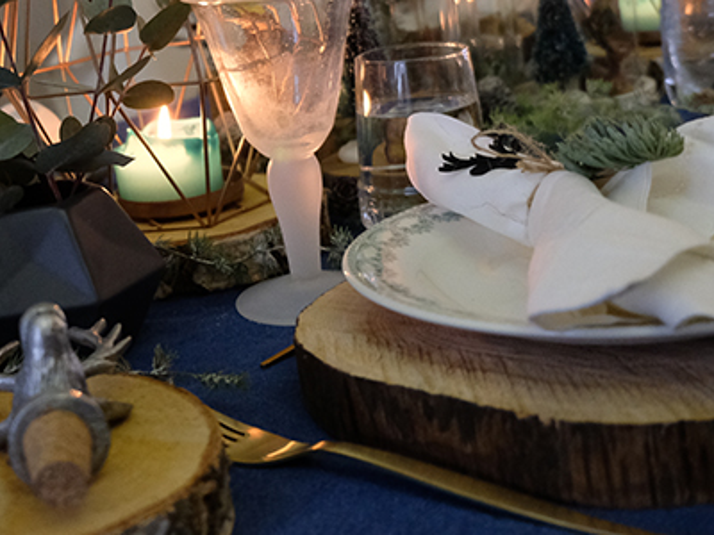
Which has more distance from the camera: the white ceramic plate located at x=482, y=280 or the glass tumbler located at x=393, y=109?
The glass tumbler sits farther back.

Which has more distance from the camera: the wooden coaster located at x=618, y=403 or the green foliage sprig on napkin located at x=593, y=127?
The green foliage sprig on napkin sits farther back.

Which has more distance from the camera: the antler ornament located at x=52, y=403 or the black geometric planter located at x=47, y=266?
The black geometric planter sits farther back.

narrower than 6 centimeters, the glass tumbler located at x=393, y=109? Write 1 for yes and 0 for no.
0

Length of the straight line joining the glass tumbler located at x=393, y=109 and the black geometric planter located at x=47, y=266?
Roughly 23.3 centimeters.

